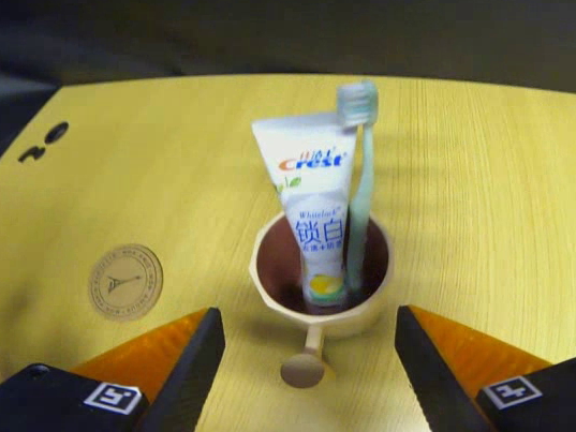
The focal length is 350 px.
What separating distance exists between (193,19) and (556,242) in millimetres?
454

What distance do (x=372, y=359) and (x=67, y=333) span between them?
289 millimetres

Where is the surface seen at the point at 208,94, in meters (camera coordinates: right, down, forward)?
(-0.116, -0.192, 0.454)

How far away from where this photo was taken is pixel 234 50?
0.375 meters

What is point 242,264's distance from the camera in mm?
298

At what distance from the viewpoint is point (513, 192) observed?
0.901 feet

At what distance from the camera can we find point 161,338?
119mm

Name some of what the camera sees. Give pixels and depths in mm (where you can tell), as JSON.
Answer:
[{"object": "pale green toothbrush", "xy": [360, 208]}, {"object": "small beige cup", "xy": [319, 324], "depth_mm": 171}, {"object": "round brown coaster", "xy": [126, 281], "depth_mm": 307}, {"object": "wooden desktop", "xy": [527, 235], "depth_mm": 249}, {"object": "white toothpaste tube", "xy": [310, 192], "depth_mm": 168}]

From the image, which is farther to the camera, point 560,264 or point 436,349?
point 560,264

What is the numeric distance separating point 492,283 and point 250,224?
220mm

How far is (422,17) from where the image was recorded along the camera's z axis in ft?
0.870

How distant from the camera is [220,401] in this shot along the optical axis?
23.2 centimetres

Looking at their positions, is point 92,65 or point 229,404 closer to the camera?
point 229,404

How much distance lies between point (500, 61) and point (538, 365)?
36.9cm

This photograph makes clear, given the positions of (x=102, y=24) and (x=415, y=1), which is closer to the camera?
(x=415, y=1)

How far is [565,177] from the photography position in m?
0.265

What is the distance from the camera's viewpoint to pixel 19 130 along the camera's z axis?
577 mm

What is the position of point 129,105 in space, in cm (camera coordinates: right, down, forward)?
(-25.8, -19.0, 48.3)
